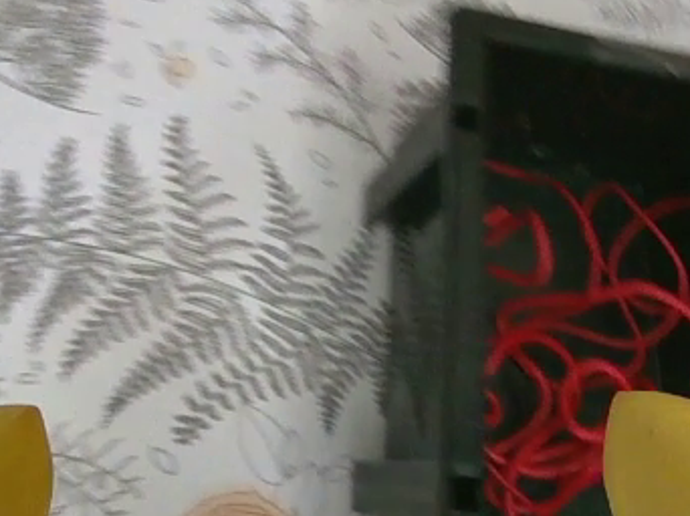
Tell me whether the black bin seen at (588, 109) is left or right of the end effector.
right
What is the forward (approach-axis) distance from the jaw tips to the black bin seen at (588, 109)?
6.1 in
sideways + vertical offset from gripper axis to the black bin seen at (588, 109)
right: 3.3 in, down: 0.9 in
